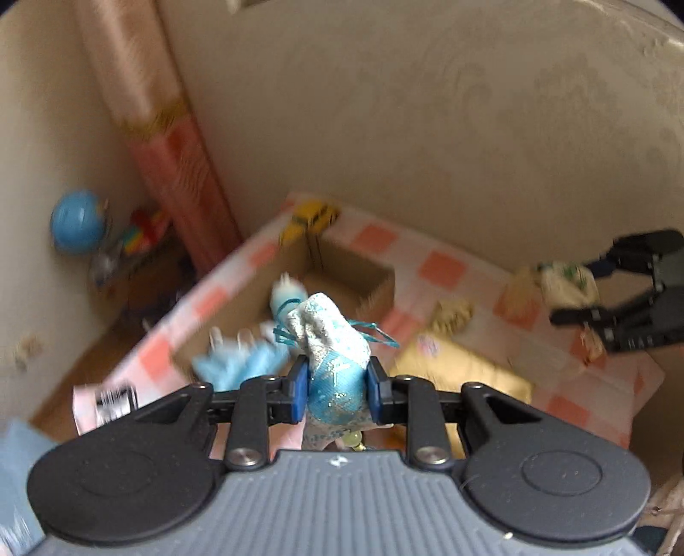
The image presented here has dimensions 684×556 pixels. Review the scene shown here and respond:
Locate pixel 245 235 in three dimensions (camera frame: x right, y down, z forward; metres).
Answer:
(-0.285, -0.154, 0.937)

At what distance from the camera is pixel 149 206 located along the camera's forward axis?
99.5cm

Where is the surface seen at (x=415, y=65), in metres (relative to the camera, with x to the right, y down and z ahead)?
(0.085, -0.246, 0.285)

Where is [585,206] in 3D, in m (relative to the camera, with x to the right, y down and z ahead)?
(0.268, -0.086, 0.261)

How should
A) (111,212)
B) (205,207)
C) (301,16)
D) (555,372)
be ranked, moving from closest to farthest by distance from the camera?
1. (555,372)
2. (301,16)
3. (205,207)
4. (111,212)

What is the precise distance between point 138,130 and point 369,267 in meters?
0.627

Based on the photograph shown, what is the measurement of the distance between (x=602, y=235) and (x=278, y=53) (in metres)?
0.501

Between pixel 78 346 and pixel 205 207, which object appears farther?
pixel 78 346

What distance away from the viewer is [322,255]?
400 millimetres

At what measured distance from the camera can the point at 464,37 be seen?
0.741 ft

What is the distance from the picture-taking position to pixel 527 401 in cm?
22.3

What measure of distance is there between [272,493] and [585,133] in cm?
35.3

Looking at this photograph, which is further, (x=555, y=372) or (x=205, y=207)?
(x=205, y=207)

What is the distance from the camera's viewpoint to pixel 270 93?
0.456m

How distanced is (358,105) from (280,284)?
0.844ft

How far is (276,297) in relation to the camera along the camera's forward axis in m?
0.352

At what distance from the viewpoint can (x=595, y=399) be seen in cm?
25.1

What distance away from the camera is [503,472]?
48 mm

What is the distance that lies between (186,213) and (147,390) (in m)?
0.540

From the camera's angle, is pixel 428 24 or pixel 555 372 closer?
pixel 428 24

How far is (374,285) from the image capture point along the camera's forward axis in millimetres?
369

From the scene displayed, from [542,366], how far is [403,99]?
34.9 cm

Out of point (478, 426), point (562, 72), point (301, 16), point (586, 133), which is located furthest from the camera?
point (301, 16)
